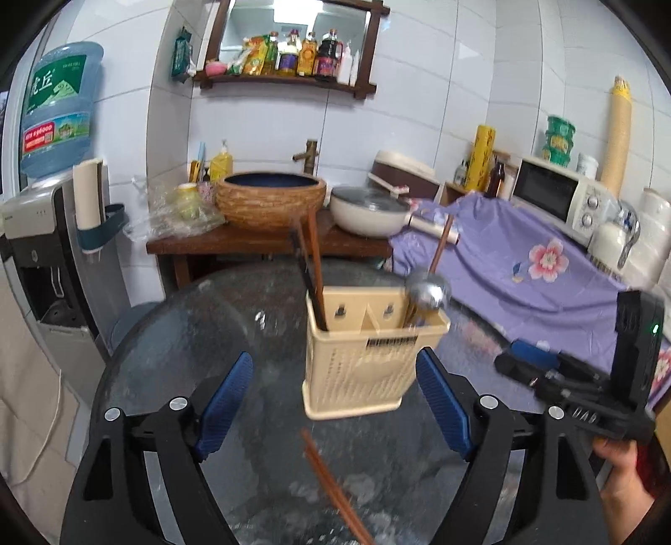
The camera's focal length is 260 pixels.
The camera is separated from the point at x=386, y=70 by eighty-six centimetres.
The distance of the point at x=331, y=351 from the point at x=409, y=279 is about thirteen centimetres.
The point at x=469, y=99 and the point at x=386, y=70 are fifty centimetres apart.
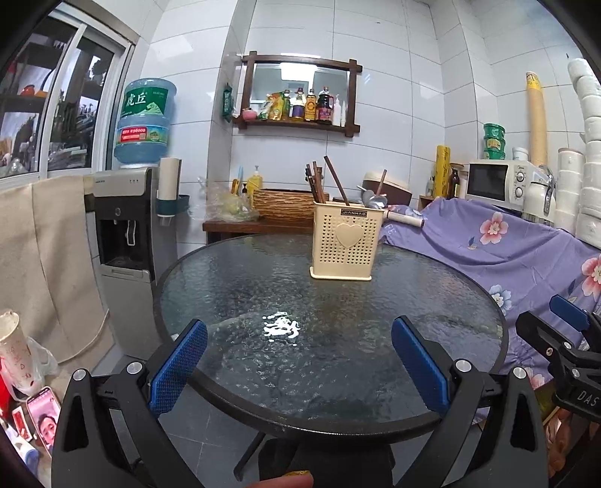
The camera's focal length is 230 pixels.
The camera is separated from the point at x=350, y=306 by thirty-eight centimetres.
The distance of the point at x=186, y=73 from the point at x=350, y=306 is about one hundred twenty-five centimetres.
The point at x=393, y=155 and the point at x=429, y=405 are one hundred fifty-eight centimetres apart.
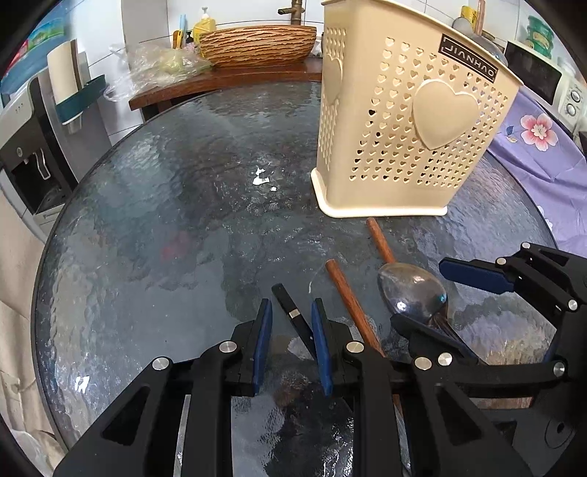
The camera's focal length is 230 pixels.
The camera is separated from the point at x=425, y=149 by twelve centimetres.
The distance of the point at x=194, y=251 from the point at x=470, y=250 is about twenty-four centimetres.
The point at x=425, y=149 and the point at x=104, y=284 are twenty-six centimetres apart.
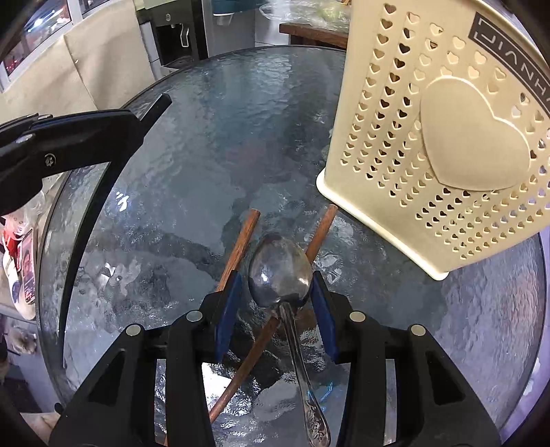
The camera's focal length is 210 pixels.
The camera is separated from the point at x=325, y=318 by eight centimetres.
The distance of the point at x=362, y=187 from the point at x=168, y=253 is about thirteen centimetres.
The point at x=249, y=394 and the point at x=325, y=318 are seven centimetres apart.
